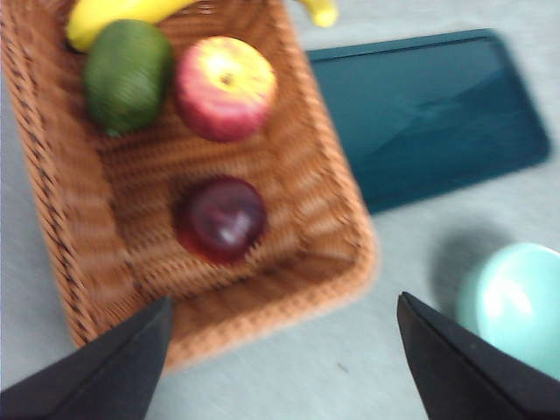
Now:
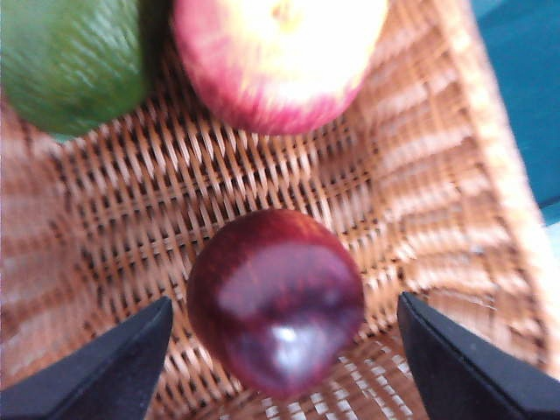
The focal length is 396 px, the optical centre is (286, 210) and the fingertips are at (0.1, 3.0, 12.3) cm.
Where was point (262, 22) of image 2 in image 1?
[216, 80]
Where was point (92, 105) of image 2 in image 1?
[131, 115]
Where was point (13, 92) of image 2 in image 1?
[95, 107]
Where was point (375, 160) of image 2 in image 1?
[278, 164]
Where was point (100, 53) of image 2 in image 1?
[139, 89]
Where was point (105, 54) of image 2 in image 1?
[141, 90]
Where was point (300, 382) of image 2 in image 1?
[236, 248]
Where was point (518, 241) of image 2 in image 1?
[345, 195]
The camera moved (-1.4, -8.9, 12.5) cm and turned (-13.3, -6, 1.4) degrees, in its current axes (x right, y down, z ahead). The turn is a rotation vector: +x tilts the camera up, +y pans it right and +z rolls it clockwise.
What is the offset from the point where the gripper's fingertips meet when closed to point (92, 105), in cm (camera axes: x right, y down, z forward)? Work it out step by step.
In image 1: (131, 115)
Lens distortion: small
Without the rotation = (131, 115) rotated by (13.3, 6, -1.4) degrees = (163, 19)
Shift in y = 19 - 105 = -86 px
Pixels from centre = 19 - 210 = -191 px
Depth = (focal length * move down - pixels from centre * move ahead) / shift = (396 * (-8.9) - (-191) * 12.5) / (-86) = (-3524.4 - (-2387.5)) / (-86) = -1136.9 / (-86) = 13.2 cm
Right of the camera = (x - centre x) * depth / focal length = (92 - 286) * 13.2 / 396 = -6.5 cm
Down from the camera = (y - centre y) * depth / focal length = (105 - 210) * 13.2 / 396 = -3.5 cm
From the fingertips = (right, down, depth) - fingertips = (-6.5, -3.5, 13.2) - (0.1, 3.0, 12.3) = (-6.6, -6.5, 0.9) cm
If I closed now, would that point be between the fingertips? no
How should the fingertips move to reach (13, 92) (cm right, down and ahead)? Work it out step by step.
In image 1: (95, 107)
Lens distortion: small
Without the rotation = (95, 107) rotated by (13.3, 6, -1.4) degrees = (126, 13)
Shift in x = 126 - 13 = 113 px
Pixels from centre = 126 - 286 = -160 px
Depth = (focal length * move right - pixels from centre * move ahead) / shift = (396 * (-1.4) - (-160) * 12.5) / 113 = (-554.4 - (-2000)) / 113 = 1445.6 / 113 = 12.8 cm
Right of the camera = (x - centre x) * depth / focal length = (13 - 286) * 12.8 / 396 = -8.8 cm
Down from the camera = (y - centre y) * depth / focal length = (92 - 210) * 12.8 / 396 = -3.8 cm
From the fingertips = (right, down, depth) - fingertips = (-8.8, -3.8, 12.8) - (0.1, 3.0, 12.3) = (-8.9, -6.8, 0.5) cm
If I closed now, would that point be between the fingertips? no
